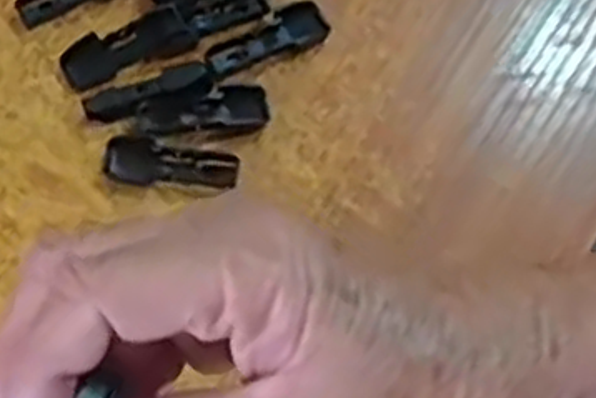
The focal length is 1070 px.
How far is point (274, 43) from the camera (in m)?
0.432
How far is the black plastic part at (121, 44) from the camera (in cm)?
43.1
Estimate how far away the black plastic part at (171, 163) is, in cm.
41.8
